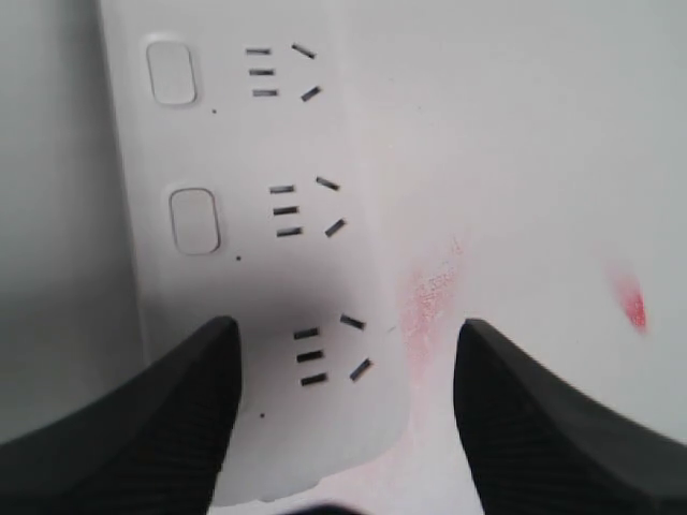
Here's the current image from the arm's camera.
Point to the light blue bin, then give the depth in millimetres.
The camera can't see the light blue bin from here.
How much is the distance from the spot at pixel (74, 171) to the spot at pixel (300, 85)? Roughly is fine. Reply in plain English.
I'd say 72 mm.
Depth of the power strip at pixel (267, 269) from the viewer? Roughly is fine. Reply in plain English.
Roughly 149 mm from the viewpoint.
